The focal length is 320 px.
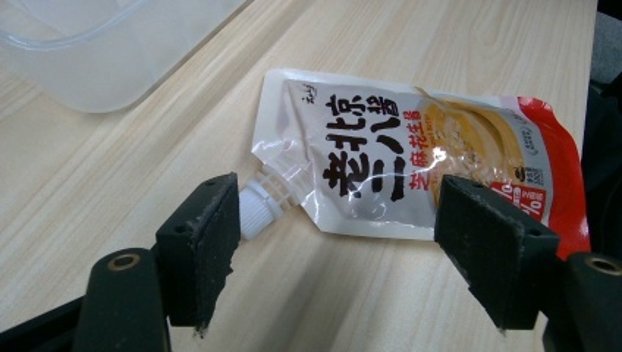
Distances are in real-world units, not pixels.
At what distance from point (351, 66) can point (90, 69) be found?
12.9 centimetres

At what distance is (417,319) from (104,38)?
162 mm

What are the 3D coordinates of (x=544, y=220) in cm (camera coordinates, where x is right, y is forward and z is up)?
(10.8, 14.6, -2.1)

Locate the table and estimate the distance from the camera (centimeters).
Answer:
(110, 160), 14.4 centimeters

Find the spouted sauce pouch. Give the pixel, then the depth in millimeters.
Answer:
[410,157], 143 millimeters

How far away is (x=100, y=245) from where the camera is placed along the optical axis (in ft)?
0.42

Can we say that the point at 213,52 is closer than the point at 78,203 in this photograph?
No

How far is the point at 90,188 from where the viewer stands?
0.451 feet

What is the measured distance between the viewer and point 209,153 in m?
0.15

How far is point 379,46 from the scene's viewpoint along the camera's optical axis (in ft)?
0.65

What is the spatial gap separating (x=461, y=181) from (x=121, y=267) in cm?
8.7

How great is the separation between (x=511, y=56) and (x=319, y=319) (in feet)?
0.68

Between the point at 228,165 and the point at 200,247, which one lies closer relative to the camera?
the point at 200,247

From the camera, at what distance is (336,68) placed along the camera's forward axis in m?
0.18

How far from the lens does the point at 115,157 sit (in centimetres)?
14.5

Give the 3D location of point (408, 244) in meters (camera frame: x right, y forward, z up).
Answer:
(0.045, 0.146, -0.031)

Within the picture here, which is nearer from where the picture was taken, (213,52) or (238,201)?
(238,201)

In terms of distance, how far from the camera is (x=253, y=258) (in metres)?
0.13

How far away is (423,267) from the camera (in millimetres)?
142
